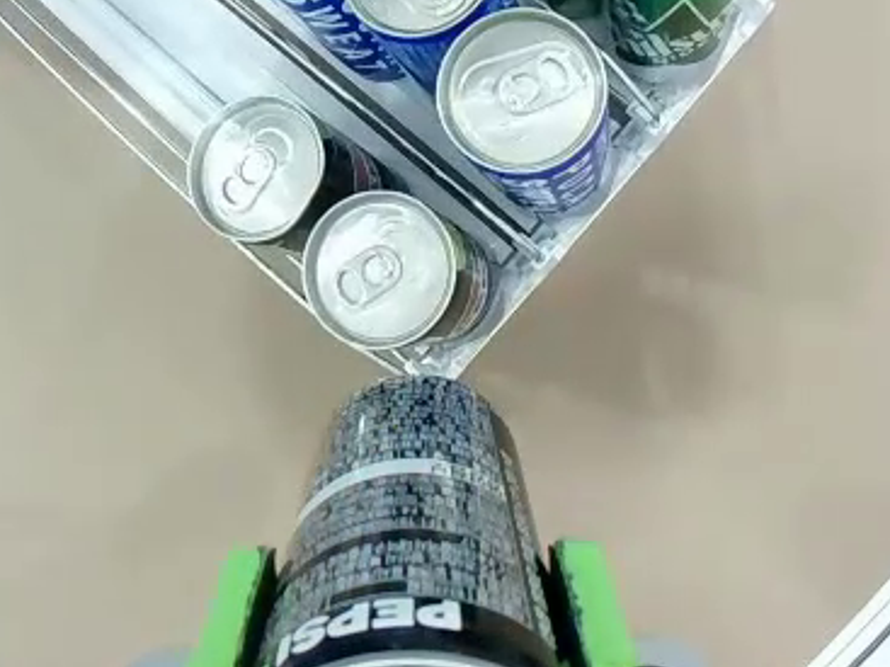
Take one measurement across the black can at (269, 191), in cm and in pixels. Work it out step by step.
Real size ≈ 4.9 cm
Edge pixels: (237, 240), (315, 123)
Apparent size = √((315 − 237)² + (240 − 123)²) = 141 px
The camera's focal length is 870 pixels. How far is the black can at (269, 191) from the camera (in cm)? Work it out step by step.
Depth = focal length × real size ÷ apparent size = 870 × 4.9 ÷ 141 = 30.2 cm
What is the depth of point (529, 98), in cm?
25.6
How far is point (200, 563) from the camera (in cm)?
43.4
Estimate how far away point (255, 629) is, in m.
0.13
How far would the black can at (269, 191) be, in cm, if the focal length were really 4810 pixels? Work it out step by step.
Depth = focal length × real size ÷ apparent size = 4810 × 4.9 ÷ 141 = 167.2 cm
